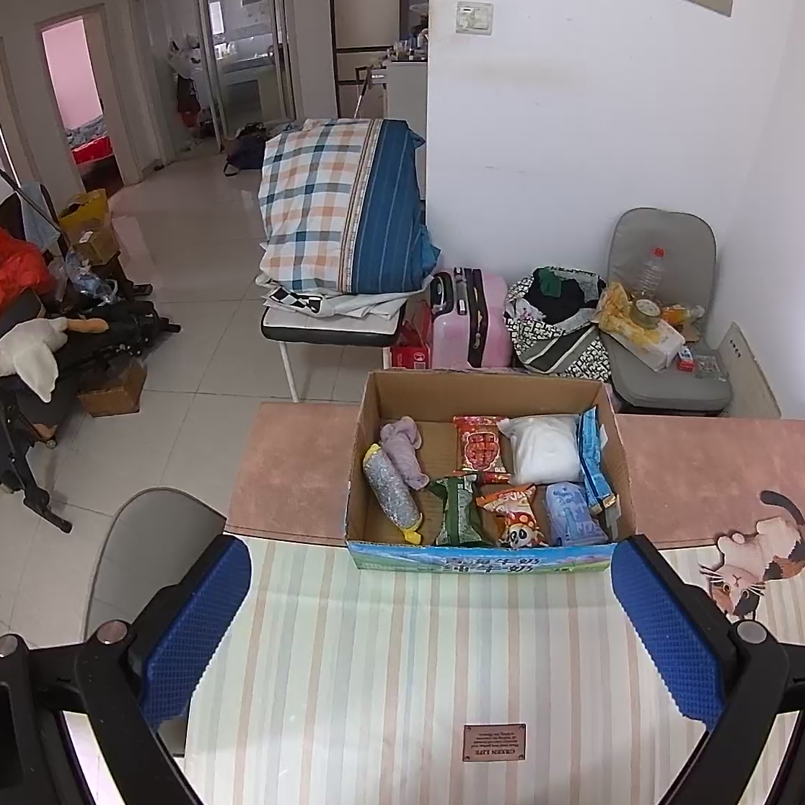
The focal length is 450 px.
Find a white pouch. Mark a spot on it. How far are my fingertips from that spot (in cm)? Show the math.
Where the fingertips would meet: at (429, 521), depth ≈ 13.1 cm
White pouch: at (540, 449), depth ≈ 57.7 cm
Forward = object depth - fingertip depth = 57.7 - 13.1 = 44.6 cm
Right of the fingertips ≈ 14.7 cm
Down from the fingertips ≈ 2.3 cm
Distance = √(forward² + right² + down²) = √(44.6² + 14.7² + 2.3²) = 47.0 cm
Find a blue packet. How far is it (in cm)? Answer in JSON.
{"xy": [569, 513], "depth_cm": 53.3}
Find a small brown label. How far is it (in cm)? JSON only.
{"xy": [493, 742], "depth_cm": 39.9}
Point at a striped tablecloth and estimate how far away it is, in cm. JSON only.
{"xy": [397, 697], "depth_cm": 43.3}
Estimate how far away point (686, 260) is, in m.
1.130
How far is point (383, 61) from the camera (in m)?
1.796
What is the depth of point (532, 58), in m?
0.814
